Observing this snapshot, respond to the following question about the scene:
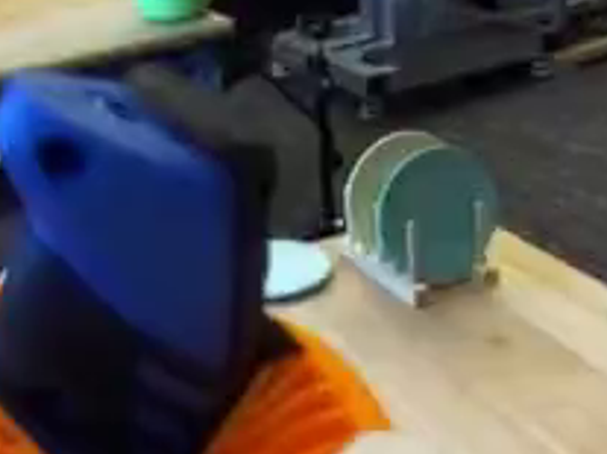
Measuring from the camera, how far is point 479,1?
4.808 metres

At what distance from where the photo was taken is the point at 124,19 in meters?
2.555

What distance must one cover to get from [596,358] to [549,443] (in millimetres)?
118

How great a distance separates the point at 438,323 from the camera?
903 mm

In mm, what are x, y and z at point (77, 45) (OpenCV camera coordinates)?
(-506, -410, 2369)

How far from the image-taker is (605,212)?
131.35 inches

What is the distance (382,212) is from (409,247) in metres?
0.039

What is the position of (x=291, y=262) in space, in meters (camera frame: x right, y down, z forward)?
(-0.013, 0.033, 1.005)

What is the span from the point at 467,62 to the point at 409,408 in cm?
359.1

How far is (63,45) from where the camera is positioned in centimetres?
238.1

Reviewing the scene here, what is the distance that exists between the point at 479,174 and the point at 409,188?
0.065 m

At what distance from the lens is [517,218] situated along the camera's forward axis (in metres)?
3.332

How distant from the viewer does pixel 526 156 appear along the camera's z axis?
375.9 centimetres

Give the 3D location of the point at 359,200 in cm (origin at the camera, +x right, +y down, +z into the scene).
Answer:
(4.6, -2.3, 95.9)

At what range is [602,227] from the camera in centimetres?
323.5

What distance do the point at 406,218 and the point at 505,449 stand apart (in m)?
0.245

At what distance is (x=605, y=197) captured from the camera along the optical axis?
342.3 centimetres
